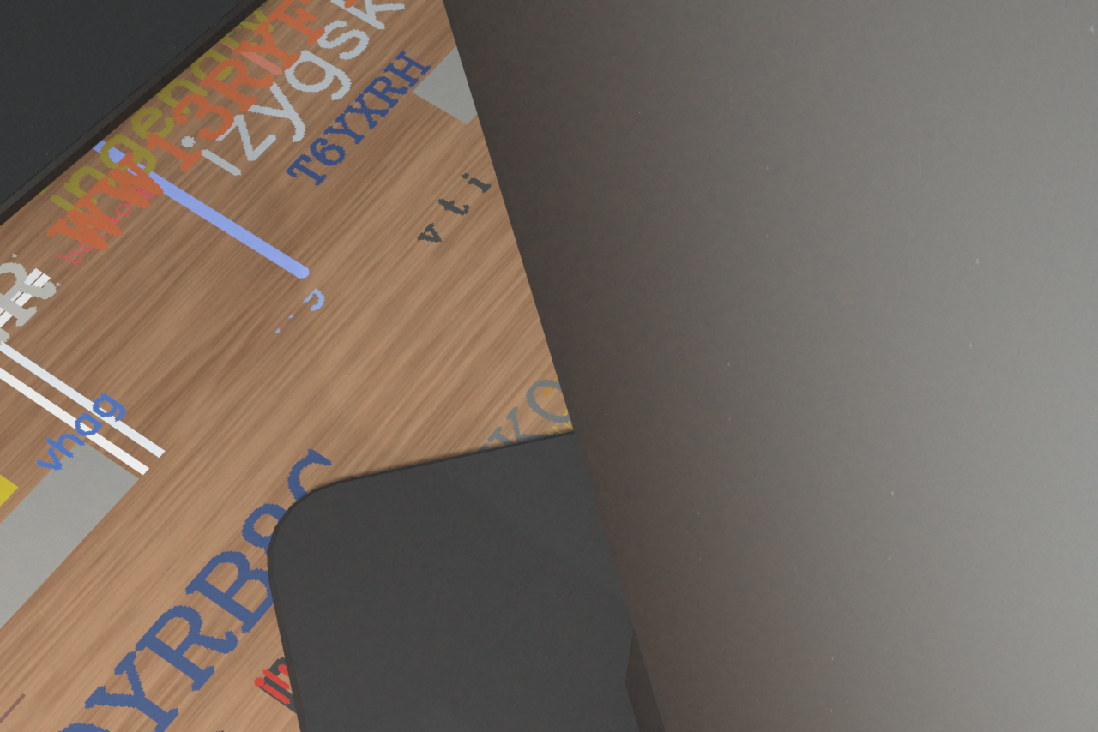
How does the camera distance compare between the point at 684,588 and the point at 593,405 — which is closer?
the point at 684,588

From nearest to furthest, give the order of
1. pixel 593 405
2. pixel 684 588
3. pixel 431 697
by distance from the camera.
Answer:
1. pixel 684 588
2. pixel 593 405
3. pixel 431 697

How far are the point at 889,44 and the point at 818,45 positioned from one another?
0.026 metres

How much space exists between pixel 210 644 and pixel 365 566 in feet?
0.162

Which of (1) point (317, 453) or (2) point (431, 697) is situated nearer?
(2) point (431, 697)

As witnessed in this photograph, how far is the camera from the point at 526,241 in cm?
53.2

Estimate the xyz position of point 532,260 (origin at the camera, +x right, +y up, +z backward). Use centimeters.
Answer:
(-0.4, 2.7, -52.9)

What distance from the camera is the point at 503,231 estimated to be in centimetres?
67.4

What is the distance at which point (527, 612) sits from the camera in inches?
23.39

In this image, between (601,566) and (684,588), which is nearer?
(684,588)

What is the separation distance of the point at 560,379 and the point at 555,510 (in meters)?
0.093

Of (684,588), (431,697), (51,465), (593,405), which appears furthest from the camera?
(51,465)

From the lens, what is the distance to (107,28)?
0.703m

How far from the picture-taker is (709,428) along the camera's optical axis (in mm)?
373

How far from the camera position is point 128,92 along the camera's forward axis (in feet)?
2.261

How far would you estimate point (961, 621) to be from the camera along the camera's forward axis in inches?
10.21

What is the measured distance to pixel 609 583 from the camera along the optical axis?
600 millimetres

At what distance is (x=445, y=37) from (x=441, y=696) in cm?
24.5

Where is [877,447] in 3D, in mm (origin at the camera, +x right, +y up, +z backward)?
(44, -11, -278)

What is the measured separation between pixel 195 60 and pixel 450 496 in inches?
7.54

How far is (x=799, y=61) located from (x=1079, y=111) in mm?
85

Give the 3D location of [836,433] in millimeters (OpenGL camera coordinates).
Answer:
(41, -10, -296)

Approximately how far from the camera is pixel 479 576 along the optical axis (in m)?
0.600
